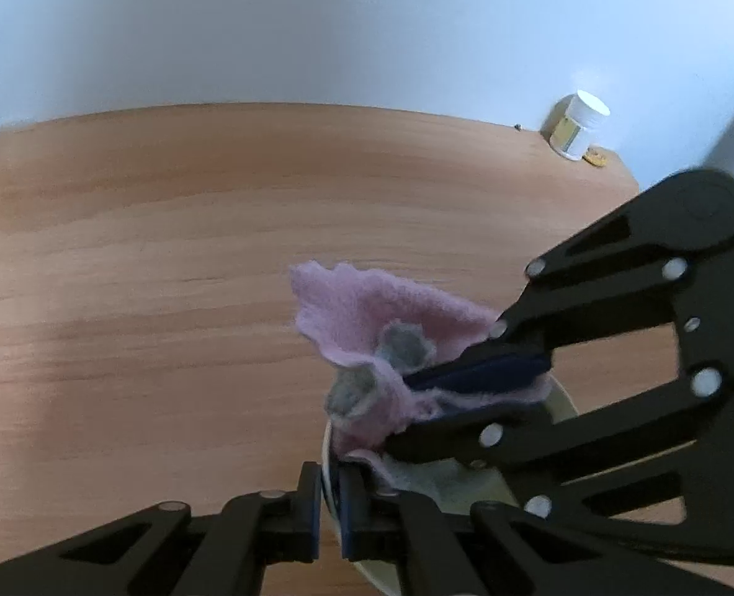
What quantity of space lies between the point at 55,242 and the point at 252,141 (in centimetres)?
16.0

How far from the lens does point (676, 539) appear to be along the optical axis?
0.240 ft

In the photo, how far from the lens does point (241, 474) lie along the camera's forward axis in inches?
7.72

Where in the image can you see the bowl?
[561, 404]

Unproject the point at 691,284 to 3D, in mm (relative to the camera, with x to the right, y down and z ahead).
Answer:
(97, -8, 115)

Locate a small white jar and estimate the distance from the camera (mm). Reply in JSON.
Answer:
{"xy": [577, 124], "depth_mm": 407}

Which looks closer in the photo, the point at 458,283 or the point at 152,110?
the point at 458,283

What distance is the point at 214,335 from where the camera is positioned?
233 millimetres

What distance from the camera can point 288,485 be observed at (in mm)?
198

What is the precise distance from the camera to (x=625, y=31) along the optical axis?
352 mm

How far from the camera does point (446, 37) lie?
34.8 centimetres

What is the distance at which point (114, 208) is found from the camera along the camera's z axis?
0.872 ft

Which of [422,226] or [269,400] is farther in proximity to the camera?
[422,226]

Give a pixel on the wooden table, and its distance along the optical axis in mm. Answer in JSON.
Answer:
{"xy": [115, 338], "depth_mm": 217}

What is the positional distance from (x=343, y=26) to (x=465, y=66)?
0.117m

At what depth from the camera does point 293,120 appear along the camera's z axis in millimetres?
358

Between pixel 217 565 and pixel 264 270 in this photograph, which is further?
pixel 264 270

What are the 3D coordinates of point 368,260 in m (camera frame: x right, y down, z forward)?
(0.001, -0.023, 0.288)

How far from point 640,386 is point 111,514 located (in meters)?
0.338

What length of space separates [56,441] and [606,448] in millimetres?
225
